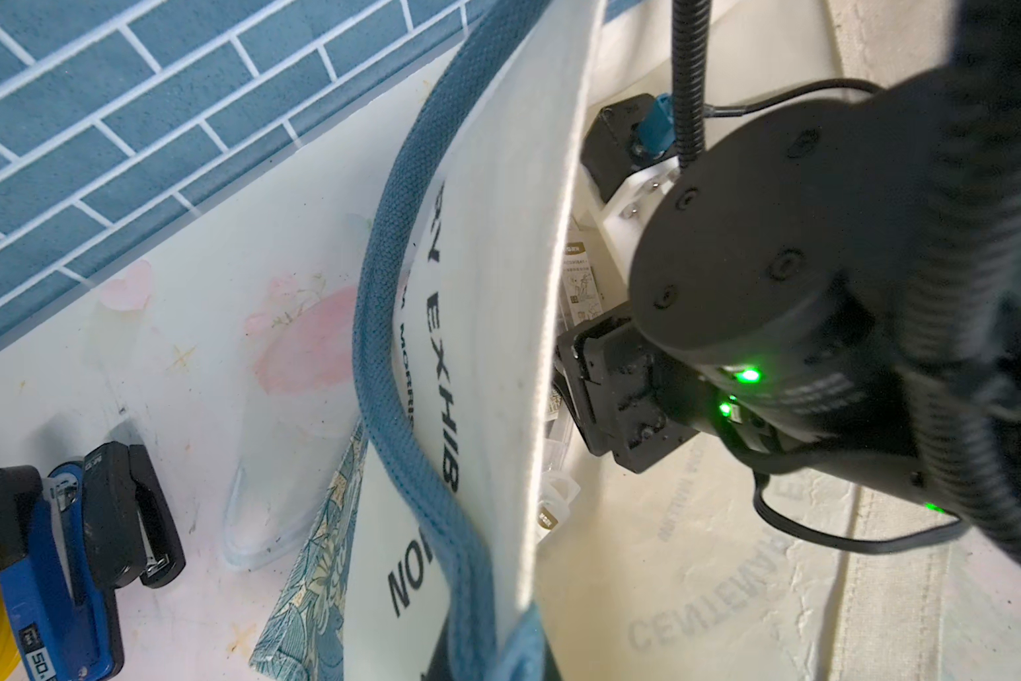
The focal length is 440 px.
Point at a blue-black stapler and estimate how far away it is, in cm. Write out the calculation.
Position in the image: (79, 532)
Endpoints: (53, 470), (124, 660)
Apparent size = √((124 − 53)² + (660 − 470)²) = 203 px
Actual size ≈ 15.3 cm
Depth = focal length × actual size / apparent size = 440 × 15.3 / 203 = 33.2 cm
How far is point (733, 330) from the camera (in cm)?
9.2
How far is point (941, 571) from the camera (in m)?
0.285
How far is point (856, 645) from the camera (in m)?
0.275
